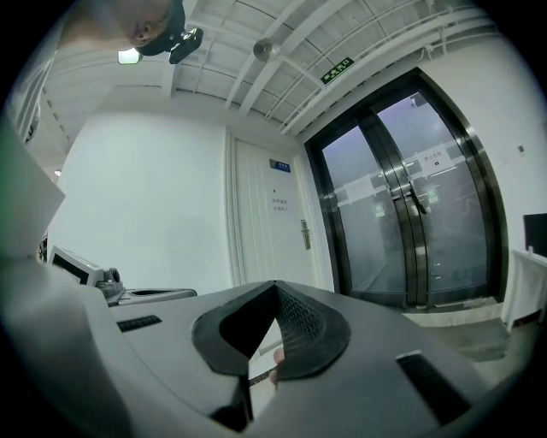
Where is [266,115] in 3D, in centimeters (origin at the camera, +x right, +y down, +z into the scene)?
(-11.8, -132.4, 144.7)

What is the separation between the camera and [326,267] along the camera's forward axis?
4.570 feet

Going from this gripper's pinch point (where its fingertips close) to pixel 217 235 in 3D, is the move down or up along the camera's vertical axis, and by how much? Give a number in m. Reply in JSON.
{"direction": "down", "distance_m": 0.080}

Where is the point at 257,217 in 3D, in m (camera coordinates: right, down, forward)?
(-0.150, 0.011, 1.097)

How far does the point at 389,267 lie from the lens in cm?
102.3

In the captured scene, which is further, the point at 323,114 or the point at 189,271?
the point at 323,114

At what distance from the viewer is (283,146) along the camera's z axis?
1507 millimetres

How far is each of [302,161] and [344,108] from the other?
92.7cm

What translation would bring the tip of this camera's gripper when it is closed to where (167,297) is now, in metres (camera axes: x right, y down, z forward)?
(-0.129, 0.050, 0.013)

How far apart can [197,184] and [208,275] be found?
63.7 cm

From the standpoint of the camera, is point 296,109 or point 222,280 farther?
point 296,109

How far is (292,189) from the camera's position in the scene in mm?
1442

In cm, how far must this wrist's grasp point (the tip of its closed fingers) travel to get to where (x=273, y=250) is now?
103.5

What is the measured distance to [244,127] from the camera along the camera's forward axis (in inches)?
48.40

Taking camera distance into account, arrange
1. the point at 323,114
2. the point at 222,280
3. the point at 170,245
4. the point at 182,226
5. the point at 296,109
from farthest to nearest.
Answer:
the point at 323,114, the point at 296,109, the point at 222,280, the point at 182,226, the point at 170,245

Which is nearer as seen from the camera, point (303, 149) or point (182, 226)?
point (182, 226)

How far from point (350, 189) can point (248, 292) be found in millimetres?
1664

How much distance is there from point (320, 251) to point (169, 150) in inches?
66.53

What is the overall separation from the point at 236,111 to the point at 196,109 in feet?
1.536

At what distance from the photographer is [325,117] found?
1497 millimetres

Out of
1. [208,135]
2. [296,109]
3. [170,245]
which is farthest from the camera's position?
[296,109]

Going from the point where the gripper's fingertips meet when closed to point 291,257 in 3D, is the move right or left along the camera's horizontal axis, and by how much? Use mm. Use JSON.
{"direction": "right", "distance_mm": 168}

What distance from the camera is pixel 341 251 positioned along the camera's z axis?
58.67 inches

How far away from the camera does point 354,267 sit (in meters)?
1.350

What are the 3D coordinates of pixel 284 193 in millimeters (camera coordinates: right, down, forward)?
(95, -240, 1348)

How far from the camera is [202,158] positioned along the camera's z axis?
0.888 meters

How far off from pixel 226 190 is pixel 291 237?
0.742 metres
